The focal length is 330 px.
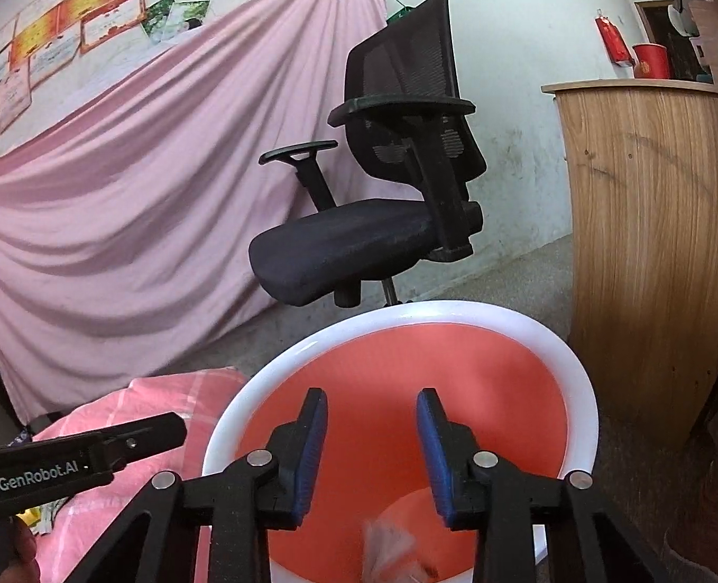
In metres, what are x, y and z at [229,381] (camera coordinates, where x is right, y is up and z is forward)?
(-0.147, -0.099, 0.335)

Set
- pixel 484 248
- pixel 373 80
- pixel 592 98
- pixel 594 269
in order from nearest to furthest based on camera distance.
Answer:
pixel 592 98, pixel 594 269, pixel 373 80, pixel 484 248

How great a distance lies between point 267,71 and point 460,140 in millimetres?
698

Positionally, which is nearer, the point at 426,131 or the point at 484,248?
the point at 426,131

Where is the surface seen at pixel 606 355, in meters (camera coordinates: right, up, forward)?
(0.550, -0.134, 0.560)

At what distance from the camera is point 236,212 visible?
945 mm

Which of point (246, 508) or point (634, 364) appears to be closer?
point (246, 508)

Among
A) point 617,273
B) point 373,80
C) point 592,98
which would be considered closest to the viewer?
point 592,98

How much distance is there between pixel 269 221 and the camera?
3.172 feet

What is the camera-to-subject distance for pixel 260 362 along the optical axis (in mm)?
1159

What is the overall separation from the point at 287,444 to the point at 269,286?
18.46 inches

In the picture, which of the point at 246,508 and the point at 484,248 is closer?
the point at 246,508

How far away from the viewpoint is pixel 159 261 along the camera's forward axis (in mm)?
883

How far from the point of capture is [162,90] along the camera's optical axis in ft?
2.421

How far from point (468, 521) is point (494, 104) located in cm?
153.7

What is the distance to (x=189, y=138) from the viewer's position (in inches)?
32.51

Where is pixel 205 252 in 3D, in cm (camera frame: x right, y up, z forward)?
(-47.7, 12.6, 93.3)

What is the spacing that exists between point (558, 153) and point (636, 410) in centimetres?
140.3

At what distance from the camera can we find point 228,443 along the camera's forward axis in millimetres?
220

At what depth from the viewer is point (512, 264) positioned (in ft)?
4.679

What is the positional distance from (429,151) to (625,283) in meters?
0.444

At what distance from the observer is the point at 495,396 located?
0.266 meters

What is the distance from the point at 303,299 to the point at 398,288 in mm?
832
